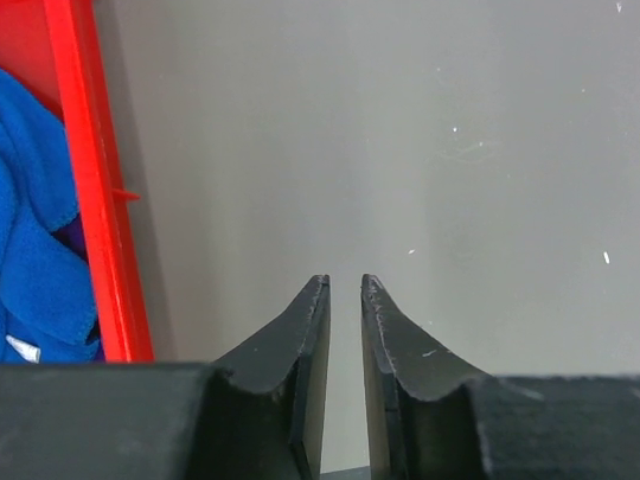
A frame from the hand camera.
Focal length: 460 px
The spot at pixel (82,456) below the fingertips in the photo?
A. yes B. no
A. yes
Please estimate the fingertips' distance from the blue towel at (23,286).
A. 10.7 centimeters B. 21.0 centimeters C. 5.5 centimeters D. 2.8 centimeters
B. 21.0 centimeters
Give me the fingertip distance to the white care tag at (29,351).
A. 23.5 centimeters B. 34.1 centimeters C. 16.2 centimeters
A. 23.5 centimeters
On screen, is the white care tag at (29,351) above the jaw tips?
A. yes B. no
B. no
